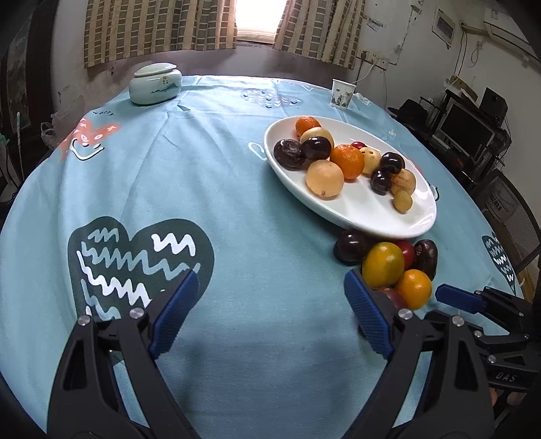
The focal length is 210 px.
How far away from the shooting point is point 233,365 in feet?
0.350

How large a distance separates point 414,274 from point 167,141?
0.341m

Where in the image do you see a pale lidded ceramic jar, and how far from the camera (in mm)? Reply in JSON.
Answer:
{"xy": [156, 83], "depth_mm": 337}

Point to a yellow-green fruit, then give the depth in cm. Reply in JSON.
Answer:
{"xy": [383, 263], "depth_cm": 14.5}

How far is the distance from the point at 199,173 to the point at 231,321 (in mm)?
166

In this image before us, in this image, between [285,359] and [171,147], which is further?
[171,147]

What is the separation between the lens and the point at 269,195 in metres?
0.221

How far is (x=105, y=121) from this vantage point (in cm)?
28.9

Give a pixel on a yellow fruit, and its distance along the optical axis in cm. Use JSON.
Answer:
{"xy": [412, 288], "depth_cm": 13.4}

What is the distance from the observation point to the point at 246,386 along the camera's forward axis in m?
0.098

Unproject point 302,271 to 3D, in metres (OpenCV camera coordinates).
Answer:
(0.026, 0.047, 0.165)

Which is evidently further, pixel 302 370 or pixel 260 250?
pixel 260 250

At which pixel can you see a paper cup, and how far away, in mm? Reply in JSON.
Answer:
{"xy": [341, 93], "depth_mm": 490}

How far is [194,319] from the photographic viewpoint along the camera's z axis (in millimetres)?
124

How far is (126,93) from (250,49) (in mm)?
764

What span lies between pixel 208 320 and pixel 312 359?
0.078 meters

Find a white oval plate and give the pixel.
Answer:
[357, 216]

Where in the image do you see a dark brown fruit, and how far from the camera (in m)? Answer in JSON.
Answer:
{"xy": [427, 256], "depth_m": 0.152}

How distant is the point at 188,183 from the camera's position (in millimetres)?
213

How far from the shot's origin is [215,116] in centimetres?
34.4

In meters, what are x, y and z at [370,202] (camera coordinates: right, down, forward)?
(0.125, -0.015, 0.238)

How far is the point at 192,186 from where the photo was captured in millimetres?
211
